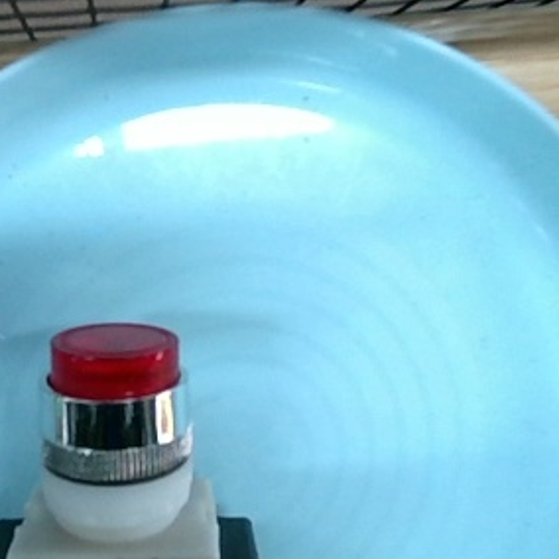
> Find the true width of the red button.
About 23 mm, judging by the image.
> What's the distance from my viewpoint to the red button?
Its depth is about 137 mm.
